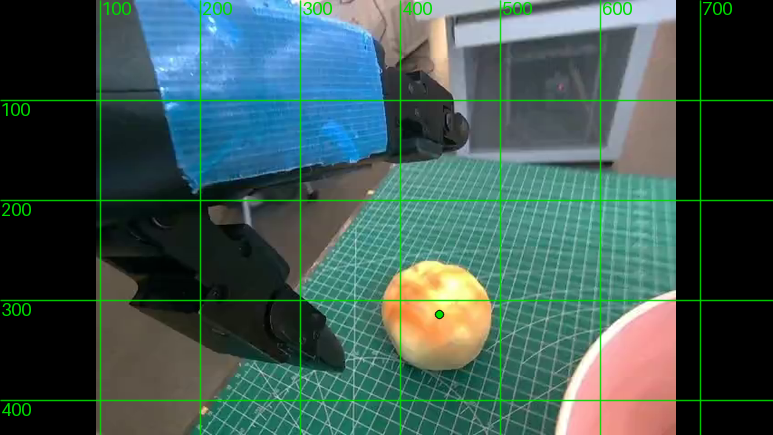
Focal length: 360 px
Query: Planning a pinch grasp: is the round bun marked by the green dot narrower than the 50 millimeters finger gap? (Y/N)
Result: N
